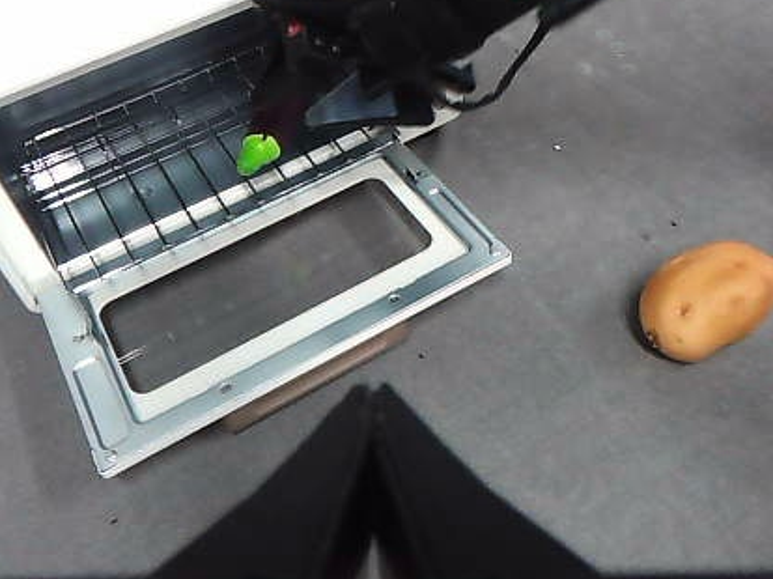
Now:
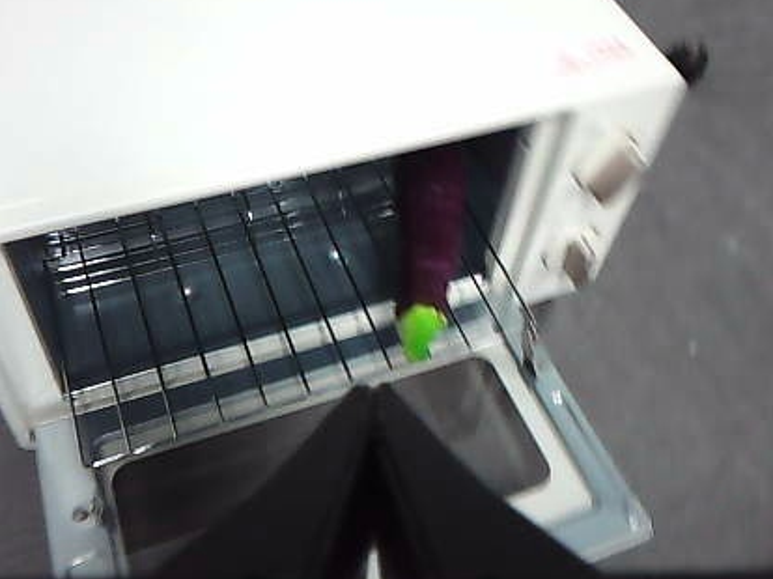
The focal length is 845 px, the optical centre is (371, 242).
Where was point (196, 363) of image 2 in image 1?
[151, 229]
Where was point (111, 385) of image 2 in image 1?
[88, 257]
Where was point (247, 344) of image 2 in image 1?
[188, 210]
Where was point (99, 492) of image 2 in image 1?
[91, 322]
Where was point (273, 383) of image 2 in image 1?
[212, 230]
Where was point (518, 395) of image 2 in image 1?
[404, 196]
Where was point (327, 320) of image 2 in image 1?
[249, 181]
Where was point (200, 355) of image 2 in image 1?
[153, 224]
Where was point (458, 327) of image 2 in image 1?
[352, 161]
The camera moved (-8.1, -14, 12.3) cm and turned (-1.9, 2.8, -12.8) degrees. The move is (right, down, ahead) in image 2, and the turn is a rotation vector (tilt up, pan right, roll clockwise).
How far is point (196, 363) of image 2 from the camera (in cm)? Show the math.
Match in image 1: (151, 229)
Lens distortion: small
Without the rotation = (151, 229) rotated by (1.9, -2.8, 12.8) degrees = (118, 147)
Disparity in y = 147 - 363 = -216 px
Pixels from centre = 147 - 242 = -95 px
Depth = (focal length · move down - pixels from centre · move ahead) / disparity = (845 · (-14) - (-95) · 12.3) / (-216) = (-11830 - (-1168.5)) / (-216) = -10661.5 / (-216) = 49.4 cm
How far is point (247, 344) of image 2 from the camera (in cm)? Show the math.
Match in image 1: (188, 210)
Lens distortion: small
Without the rotation = (188, 210) rotated by (1.9, -2.8, 12.8) degrees = (159, 137)
Disparity in y = 137 - 344 = -207 px
Pixels from centre = 137 - 242 = -105 px
Depth = (focal length · move down - pixels from centre · move ahead) / disparity = (845 · (-14) - (-105) · 12.3) / (-207) = (-11830 - (-1291.5)) / (-207) = -10538.5 / (-207) = 50.9 cm
